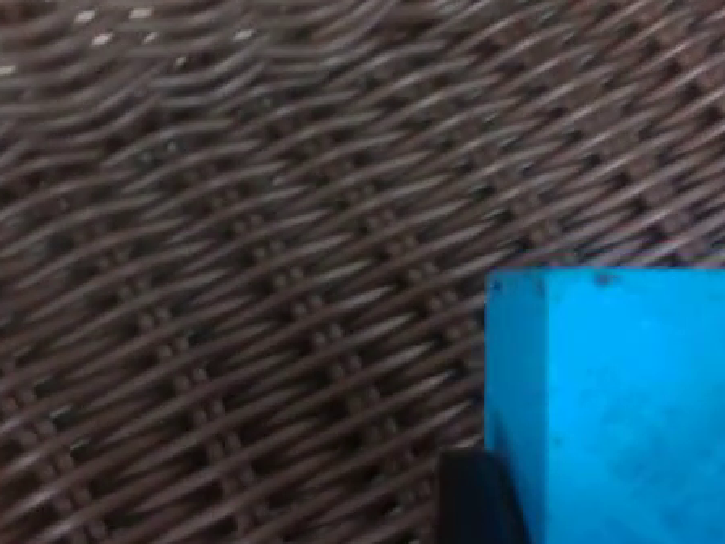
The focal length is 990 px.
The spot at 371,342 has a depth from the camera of 164mm.
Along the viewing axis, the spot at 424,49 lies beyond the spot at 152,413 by 26mm.
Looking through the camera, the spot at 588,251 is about 177mm away.
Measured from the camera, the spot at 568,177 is 179mm away.
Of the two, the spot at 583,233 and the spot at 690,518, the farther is the spot at 583,233.
